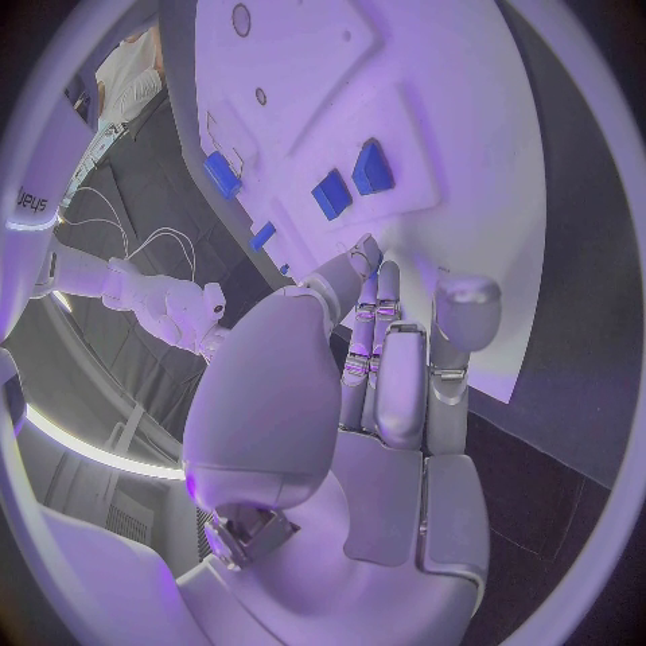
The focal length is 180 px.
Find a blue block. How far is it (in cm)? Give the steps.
Location: (333, 195)
Edge pixels: (323, 179), (342, 210)
Span in the image = √((342 - 323)² + (210 - 179)²) = 36 px
Real span ≈ 2.0 cm
Depth = focal length × real span / span in the image = 180 × 2.0 / 36 = 10.0 cm
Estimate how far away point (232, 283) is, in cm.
114.1
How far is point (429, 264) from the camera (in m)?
0.109
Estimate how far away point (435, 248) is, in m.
0.098
